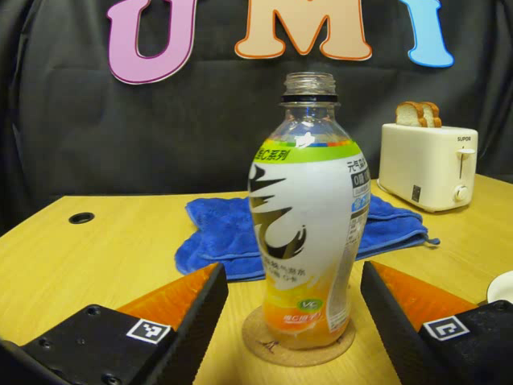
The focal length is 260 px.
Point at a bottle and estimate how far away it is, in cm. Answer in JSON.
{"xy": [306, 219], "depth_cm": 10.0}
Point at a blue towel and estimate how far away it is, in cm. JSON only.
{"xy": [217, 238], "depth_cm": 28.8}
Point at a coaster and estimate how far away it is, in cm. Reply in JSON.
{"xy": [298, 344], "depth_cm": 12.8}
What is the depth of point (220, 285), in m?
0.126
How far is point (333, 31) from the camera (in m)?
0.589
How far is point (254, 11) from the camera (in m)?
0.533
